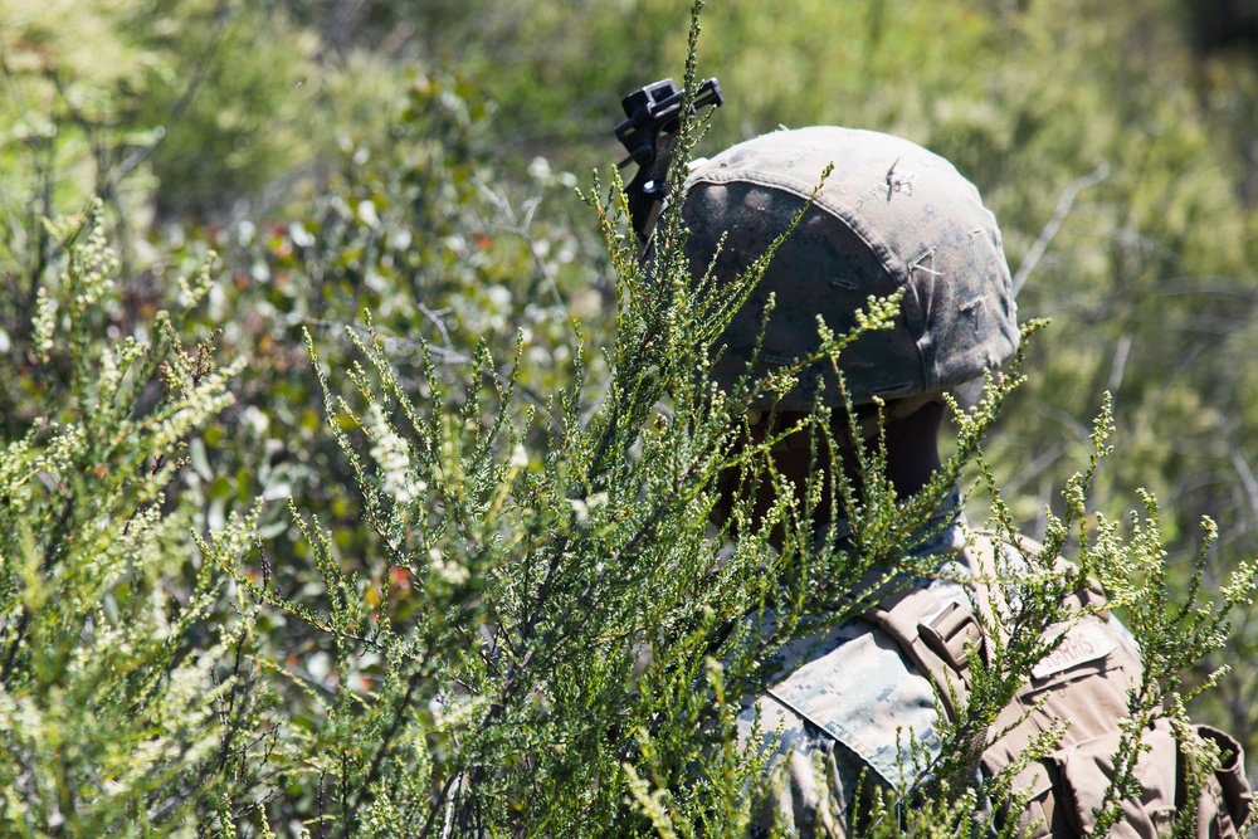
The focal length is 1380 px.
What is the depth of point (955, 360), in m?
1.028
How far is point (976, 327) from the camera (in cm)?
104.8
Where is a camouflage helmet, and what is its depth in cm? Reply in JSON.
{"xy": [853, 261], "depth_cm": 100.4}
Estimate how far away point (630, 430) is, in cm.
88.5
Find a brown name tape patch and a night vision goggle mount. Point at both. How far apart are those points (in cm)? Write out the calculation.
Brown name tape patch: pixel (1076, 649), depth ≈ 100.4 cm
Night vision goggle mount: pixel (654, 144), depth ≈ 102.9 cm
Difference across the image ≈ 48.1 cm
Depth difference = 102.9 - 100.4 = 2.5 cm
Distance = √(difference across the image² + depth difference²) = √(48.1² + 2.5²) = 48.2 cm
